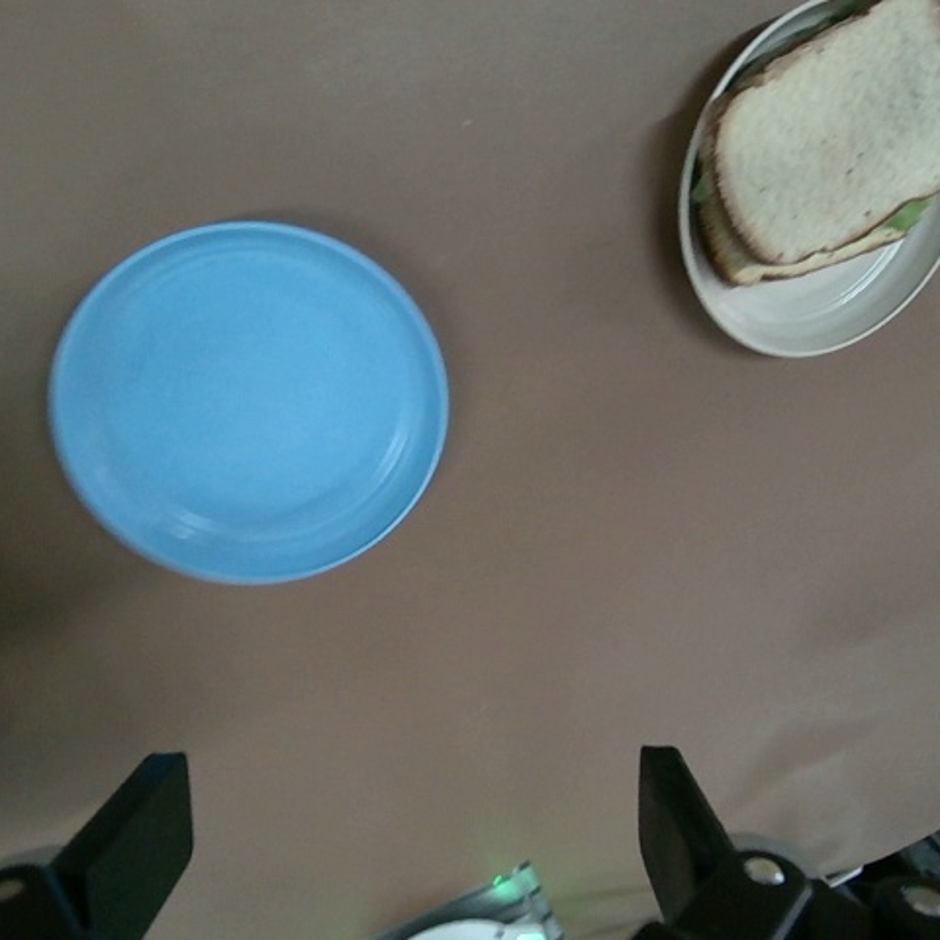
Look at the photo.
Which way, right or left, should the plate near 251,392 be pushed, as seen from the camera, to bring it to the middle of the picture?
Right
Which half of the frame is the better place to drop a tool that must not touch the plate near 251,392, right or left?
Right
